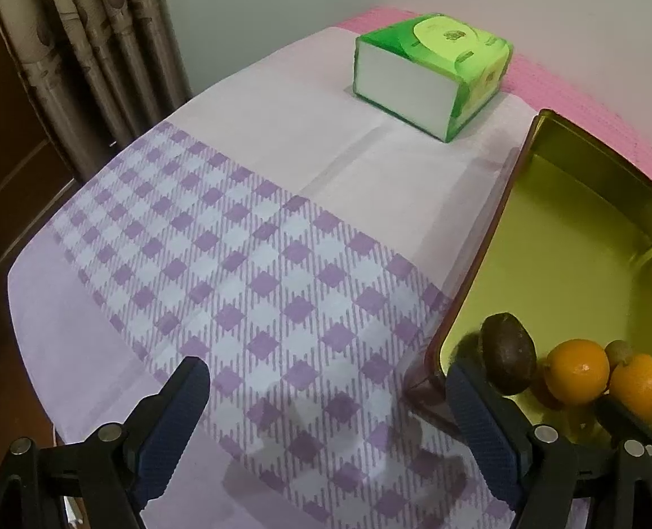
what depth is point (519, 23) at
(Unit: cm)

31.9 cm

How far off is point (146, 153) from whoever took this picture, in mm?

246 mm

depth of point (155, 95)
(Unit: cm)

89.2 cm

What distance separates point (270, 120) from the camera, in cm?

26.2 cm

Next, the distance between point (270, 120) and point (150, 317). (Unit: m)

0.178 m

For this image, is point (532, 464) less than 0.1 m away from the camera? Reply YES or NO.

YES

